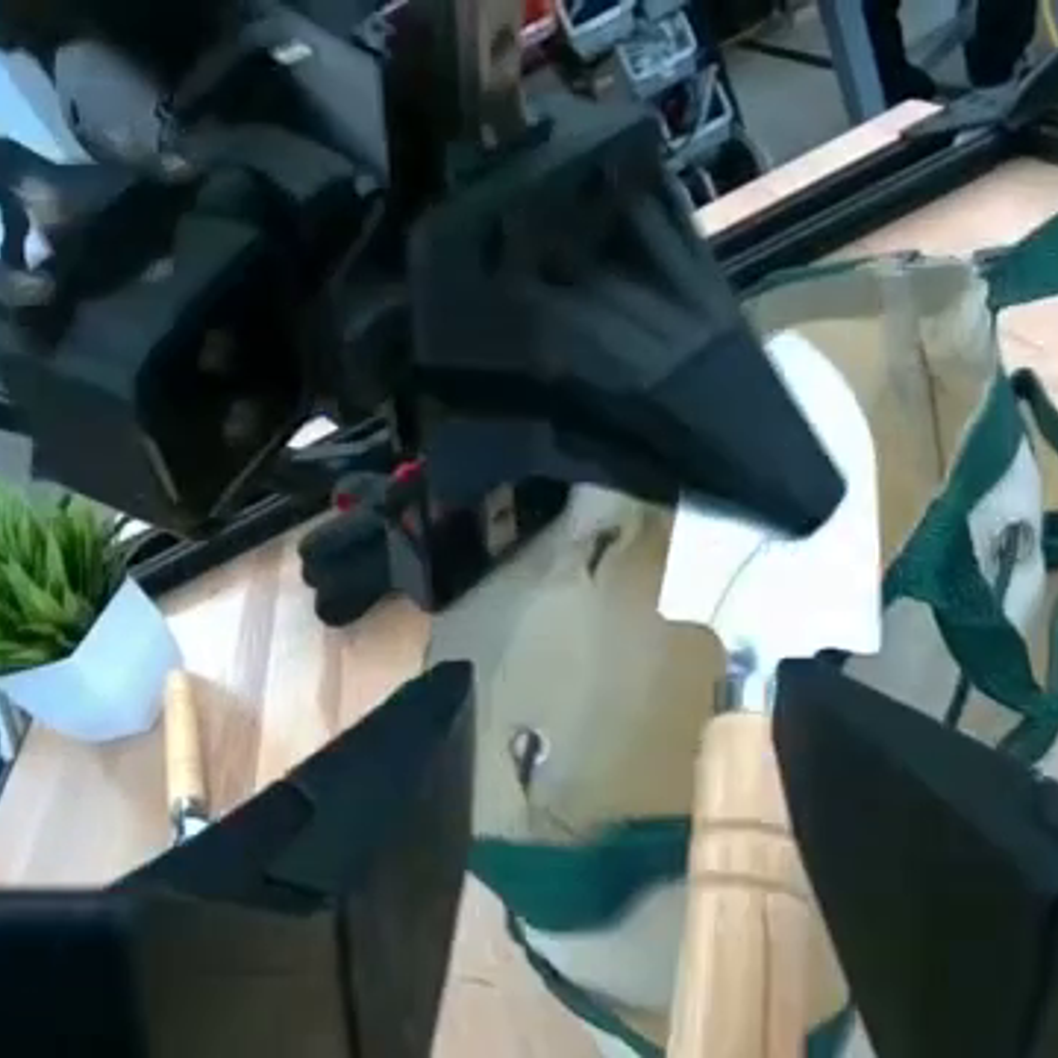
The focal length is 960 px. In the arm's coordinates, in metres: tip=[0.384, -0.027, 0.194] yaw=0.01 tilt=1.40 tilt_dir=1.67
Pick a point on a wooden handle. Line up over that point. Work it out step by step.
Wooden handle: at (750, 927)
Where the gripper would land: (716, 852)
Error right in the image ≈ 0.001 m
Error up in the image ≈ -0.009 m
Image right, in the arm's axes = (cos(yaw), sin(yaw)) = (cos(0.01), sin(0.01)) = (1.000, 0.010)
Image up, in the arm's axes = (-sin(yaw), cos(yaw)) = (-0.010, 1.000)
Move = error right × image right + error up × image up = 0.001 × (1.000, 0.010) + (-0.009) × (-0.010, 1.000) = (0.001, -0.009) m
Goal = tip + move = (0.384, -0.027) + (0.001, -0.009) = (0.385, -0.036) m
Length of the move = √(0.001² + (-0.009)²) = 0.009 m
Already lined up (within 0.02 m)? 0.009 < 0.02, so yes
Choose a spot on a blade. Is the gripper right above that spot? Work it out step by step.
Blade: at (777, 589)
Where the gripper would land: (716, 852)
Error right in the image ≈ 0.019 m
Error up in the image ≈ 0.040 m
Image right, in the arm's axes = (cos(yaw), sin(yaw)) = (cos(0.01), sin(0.01)) = (1.000, 0.010)
Image up, in the arm's axes = (-sin(yaw), cos(yaw)) = (-0.010, 1.000)
Move = error right × image right + error up × image up = 0.019 × (1.000, 0.010) + 0.040 × (-0.010, 1.000) = (0.019, 0.040) m
Goal = tip + move = (0.384, -0.027) + (0.019, 0.040) = (0.403, 0.013) m
Length of the move = √(0.019² + 0.040²) = 0.044 m
Lined up (within 0.02 m)? 0.044 ≥ 0.02, so no
